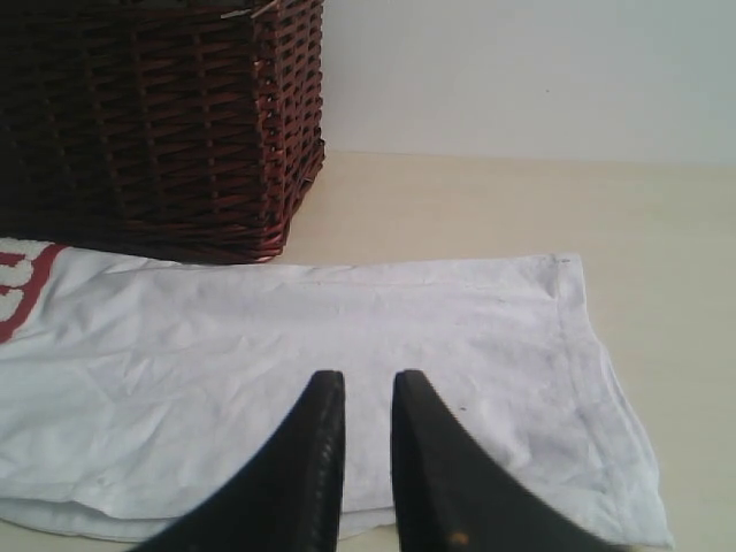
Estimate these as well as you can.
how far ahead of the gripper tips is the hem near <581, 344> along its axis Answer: about 240 millimeters
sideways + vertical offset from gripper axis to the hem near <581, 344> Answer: right by 150 millimeters, down by 122 millimeters
